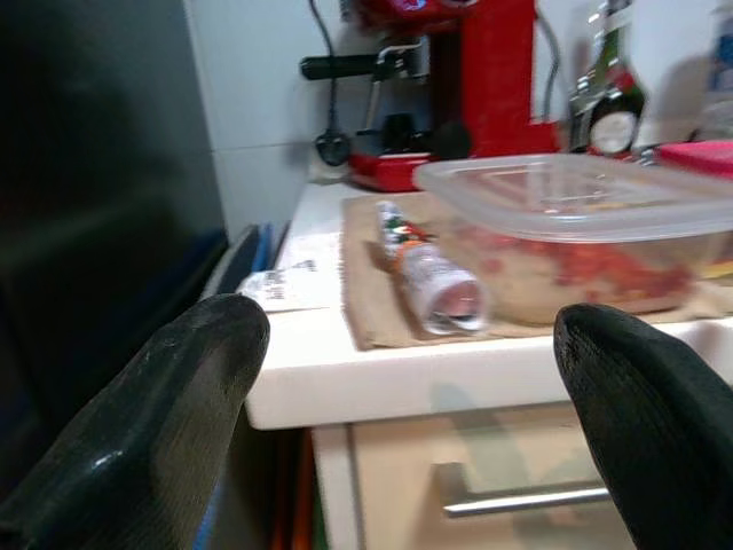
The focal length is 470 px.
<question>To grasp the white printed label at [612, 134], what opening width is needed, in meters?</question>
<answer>About 0.061 m.</answer>
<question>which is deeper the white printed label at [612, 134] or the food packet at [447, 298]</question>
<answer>The white printed label.</answer>
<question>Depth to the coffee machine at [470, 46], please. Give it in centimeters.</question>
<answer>About 52.0 cm.</answer>
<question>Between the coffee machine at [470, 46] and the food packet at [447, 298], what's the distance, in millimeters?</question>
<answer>About 405 mm.</answer>
